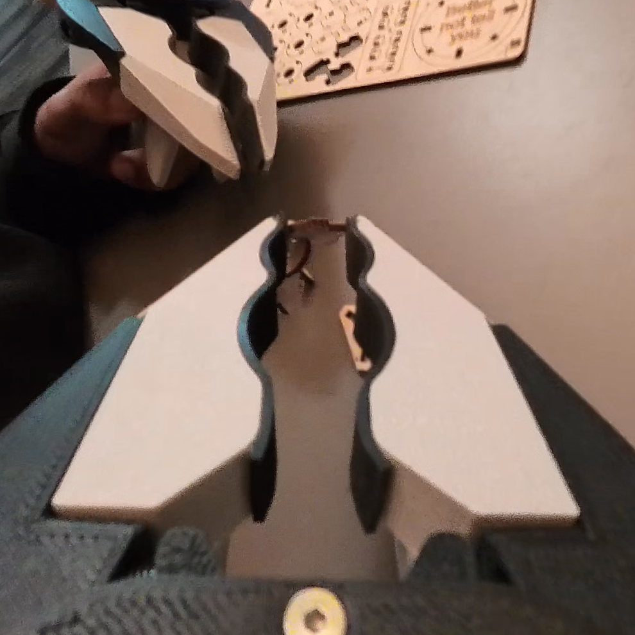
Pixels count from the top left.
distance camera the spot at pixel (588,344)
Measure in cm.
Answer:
approx. 16.5 centimeters
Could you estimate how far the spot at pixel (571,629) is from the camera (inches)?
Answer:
approx. 2.1 inches
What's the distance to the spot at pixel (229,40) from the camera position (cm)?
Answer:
approx. 20.8 centimeters
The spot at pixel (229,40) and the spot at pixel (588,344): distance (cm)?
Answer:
approx. 18.2 centimeters
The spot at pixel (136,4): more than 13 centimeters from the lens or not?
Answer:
yes
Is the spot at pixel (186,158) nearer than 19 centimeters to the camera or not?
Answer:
no
